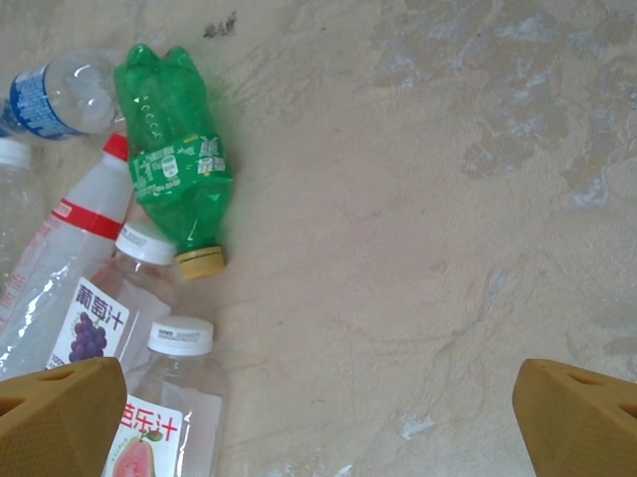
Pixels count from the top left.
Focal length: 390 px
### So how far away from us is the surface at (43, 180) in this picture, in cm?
34.8 cm

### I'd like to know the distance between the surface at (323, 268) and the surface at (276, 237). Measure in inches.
1.6 in

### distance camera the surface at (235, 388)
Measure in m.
0.271 m

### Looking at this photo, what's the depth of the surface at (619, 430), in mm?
63 mm

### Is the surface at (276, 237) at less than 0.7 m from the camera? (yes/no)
Yes

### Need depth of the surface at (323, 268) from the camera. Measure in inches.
10.1 in

